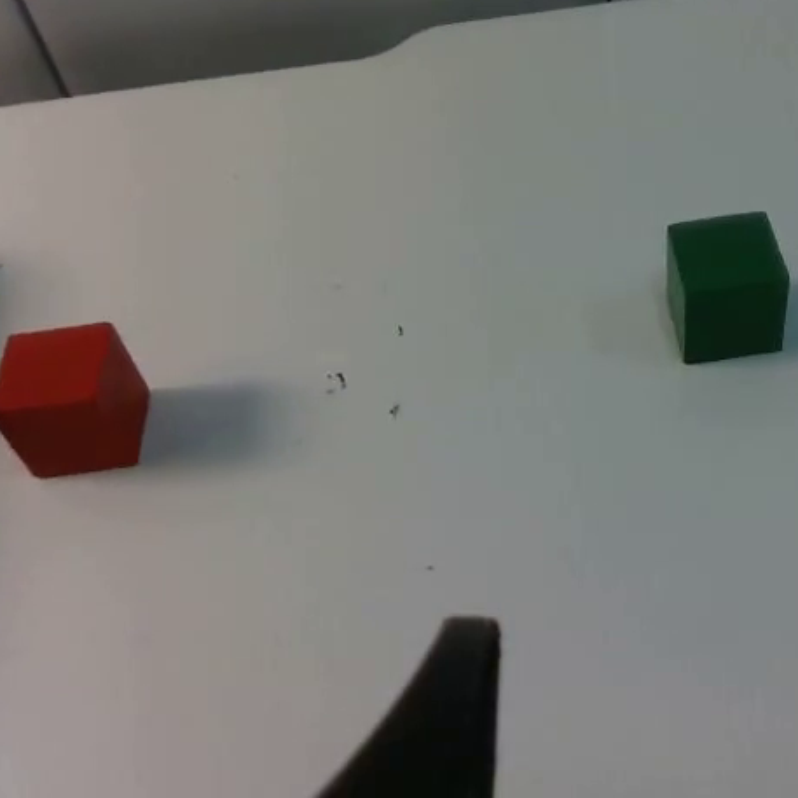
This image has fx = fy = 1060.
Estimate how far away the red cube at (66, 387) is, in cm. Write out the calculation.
Actual size ≈ 6.9 cm
Edge pixels: (59, 329), (77, 473)
Size in pixels = √((77 - 59)² + (473 - 329)²) = 145 px
Distance = focal length × actual size / size in pixels = 1060 × 6.9 / 145 = 50.4 cm
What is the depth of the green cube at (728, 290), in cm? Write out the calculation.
Actual size ≈ 6.9 cm
Edge pixels: (717, 216), (739, 356)
Size in pixels = √((739 - 717)² + (356 - 216)²) = 142 px
Distance = focal length × actual size / size in pixels = 1060 × 6.9 / 142 = 51.5 cm
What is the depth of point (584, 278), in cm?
57.1
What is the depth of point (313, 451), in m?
0.511
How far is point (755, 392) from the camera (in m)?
0.508
